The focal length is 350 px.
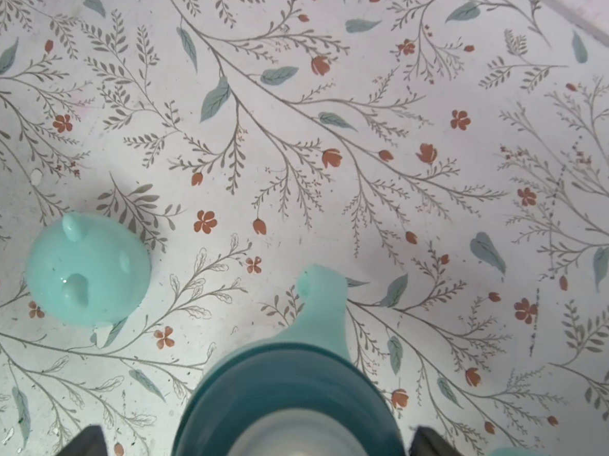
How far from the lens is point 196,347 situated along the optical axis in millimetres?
222

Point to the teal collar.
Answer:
(250,378)

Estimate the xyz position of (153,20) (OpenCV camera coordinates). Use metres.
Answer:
(-0.123, -0.156, 0.277)

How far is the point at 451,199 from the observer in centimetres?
28.2

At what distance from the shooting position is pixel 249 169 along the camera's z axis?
26.0 cm

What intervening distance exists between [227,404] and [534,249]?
27.2 cm

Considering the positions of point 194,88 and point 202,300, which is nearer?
point 202,300

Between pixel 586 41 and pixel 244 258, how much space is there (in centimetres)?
34.2

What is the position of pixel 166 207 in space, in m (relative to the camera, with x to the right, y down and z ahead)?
(-0.101, -0.014, 0.242)

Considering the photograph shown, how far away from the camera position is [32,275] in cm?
17.5

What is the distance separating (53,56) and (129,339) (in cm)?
21.3

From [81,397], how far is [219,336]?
95 millimetres

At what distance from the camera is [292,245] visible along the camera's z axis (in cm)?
25.1

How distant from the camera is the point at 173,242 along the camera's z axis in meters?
0.237

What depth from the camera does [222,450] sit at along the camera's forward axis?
3.35 inches

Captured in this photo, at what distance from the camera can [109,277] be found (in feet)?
0.603

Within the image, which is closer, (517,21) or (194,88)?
(194,88)

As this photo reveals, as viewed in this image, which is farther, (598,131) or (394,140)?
(598,131)
